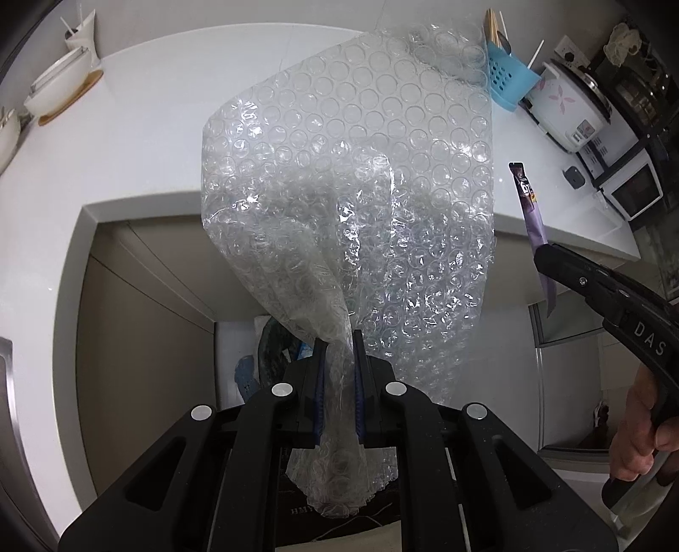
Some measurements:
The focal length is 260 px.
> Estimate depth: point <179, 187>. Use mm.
~188 millimetres
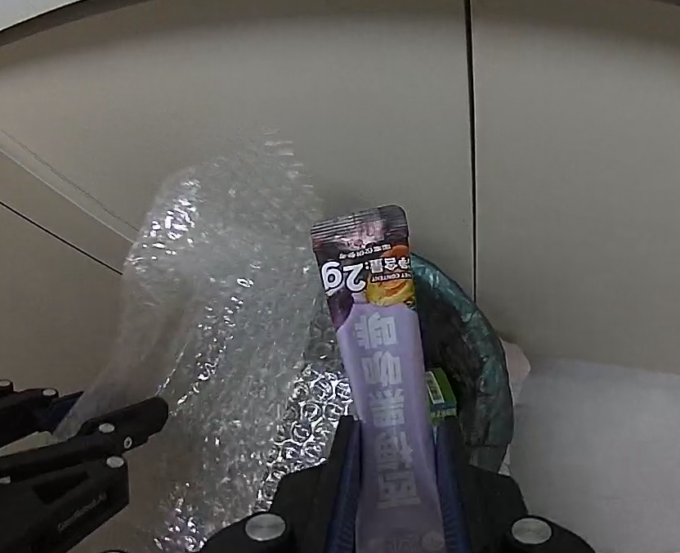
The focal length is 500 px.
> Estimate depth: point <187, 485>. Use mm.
~160 millimetres
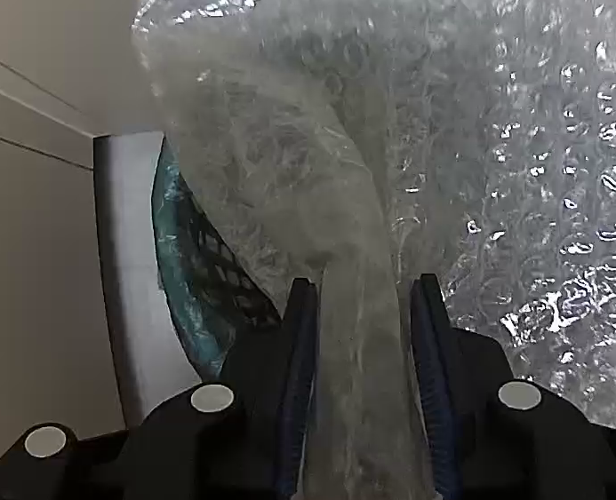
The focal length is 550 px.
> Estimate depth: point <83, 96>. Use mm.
~411 millimetres
